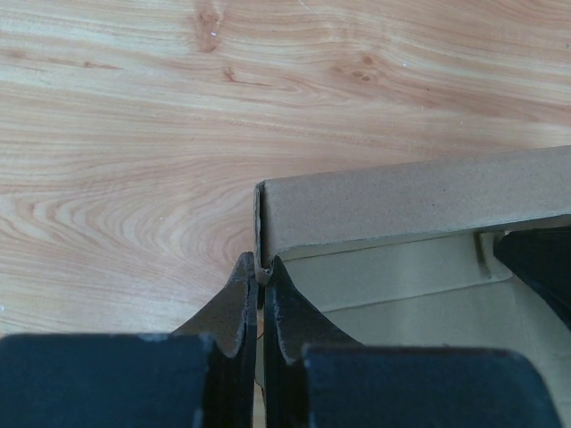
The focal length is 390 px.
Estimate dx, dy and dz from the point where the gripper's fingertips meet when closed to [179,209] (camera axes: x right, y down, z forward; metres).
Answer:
(-0.044, -0.021, 0.044)

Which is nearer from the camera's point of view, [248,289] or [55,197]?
[248,289]

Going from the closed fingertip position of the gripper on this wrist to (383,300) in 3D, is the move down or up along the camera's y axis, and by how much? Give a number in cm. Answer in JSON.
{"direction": "down", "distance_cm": 2.2}

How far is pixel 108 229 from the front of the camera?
18.6 cm

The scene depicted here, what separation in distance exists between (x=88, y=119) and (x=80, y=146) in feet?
0.051

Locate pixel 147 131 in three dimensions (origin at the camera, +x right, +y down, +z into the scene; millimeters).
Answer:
(-72, -43, 198)

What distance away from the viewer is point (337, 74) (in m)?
0.217

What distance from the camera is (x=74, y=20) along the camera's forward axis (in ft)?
0.673

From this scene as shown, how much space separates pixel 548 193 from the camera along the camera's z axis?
106 mm

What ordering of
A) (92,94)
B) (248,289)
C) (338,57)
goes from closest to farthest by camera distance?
(248,289), (92,94), (338,57)

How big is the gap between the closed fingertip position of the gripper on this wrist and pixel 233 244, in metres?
0.047

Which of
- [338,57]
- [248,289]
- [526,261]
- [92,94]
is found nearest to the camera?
[248,289]

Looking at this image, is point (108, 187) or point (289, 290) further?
point (108, 187)

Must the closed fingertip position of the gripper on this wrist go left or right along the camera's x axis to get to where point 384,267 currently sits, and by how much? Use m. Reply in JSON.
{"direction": "right", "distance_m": 0.057}

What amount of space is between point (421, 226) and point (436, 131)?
0.440 ft

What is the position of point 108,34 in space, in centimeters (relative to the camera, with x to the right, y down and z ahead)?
(-9.7, -9.9, 20.6)

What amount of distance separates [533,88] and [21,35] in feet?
0.947

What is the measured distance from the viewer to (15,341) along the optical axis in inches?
1.26

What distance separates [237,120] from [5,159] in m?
0.120

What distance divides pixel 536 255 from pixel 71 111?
0.232 metres

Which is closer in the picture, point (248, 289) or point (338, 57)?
point (248, 289)

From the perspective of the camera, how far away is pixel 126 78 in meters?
0.202

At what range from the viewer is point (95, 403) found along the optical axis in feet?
0.095

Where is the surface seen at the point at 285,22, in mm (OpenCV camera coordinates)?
(0, -109, 220)

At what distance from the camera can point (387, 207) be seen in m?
0.104

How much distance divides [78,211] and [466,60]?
0.229m

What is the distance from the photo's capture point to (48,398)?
0.029 m
